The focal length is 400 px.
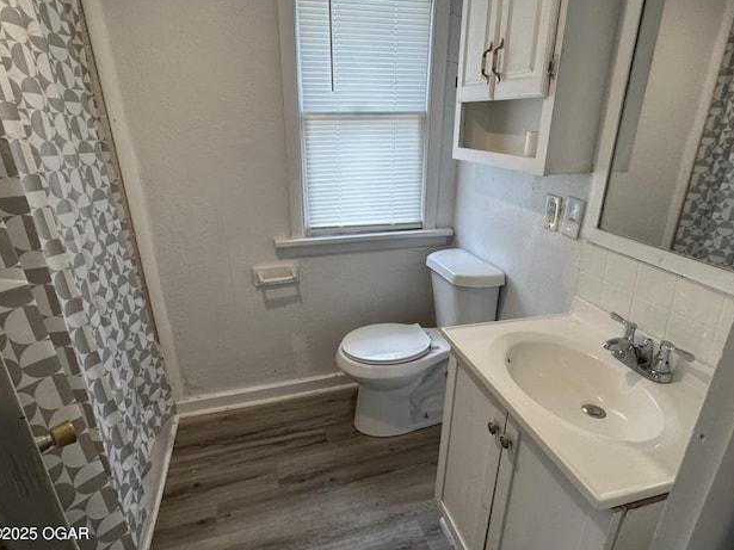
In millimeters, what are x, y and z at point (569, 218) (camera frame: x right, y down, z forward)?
(677, -188, 1327)

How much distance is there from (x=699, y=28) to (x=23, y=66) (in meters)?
1.70

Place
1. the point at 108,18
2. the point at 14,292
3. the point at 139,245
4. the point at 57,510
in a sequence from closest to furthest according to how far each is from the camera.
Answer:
the point at 57,510 → the point at 14,292 → the point at 108,18 → the point at 139,245

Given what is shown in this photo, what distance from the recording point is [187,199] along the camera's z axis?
1.78m

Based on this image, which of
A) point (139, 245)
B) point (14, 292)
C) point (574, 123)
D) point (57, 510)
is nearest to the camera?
point (57, 510)

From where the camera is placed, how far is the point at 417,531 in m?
1.52

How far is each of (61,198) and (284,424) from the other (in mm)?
1414

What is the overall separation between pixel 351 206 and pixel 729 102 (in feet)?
4.71

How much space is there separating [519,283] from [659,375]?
2.28 ft

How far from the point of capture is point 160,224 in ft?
5.89

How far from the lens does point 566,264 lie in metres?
1.38

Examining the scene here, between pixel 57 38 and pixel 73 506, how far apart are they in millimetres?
1394

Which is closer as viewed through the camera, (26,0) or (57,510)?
(57,510)

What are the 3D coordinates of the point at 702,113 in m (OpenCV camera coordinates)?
(0.81, -0.39, 0.96)

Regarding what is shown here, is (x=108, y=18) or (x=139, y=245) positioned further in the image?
(x=139, y=245)

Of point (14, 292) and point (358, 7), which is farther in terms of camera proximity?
point (358, 7)

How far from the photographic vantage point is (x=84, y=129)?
139 centimetres

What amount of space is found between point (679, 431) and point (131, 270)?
1.89m

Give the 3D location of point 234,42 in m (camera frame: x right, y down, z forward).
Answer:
(-0.54, -0.95, 1.63)

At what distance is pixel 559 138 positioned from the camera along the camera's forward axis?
116 cm

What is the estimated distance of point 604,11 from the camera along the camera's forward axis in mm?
1065

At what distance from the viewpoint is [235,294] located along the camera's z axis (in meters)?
1.98

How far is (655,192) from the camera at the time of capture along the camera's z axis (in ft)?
3.55
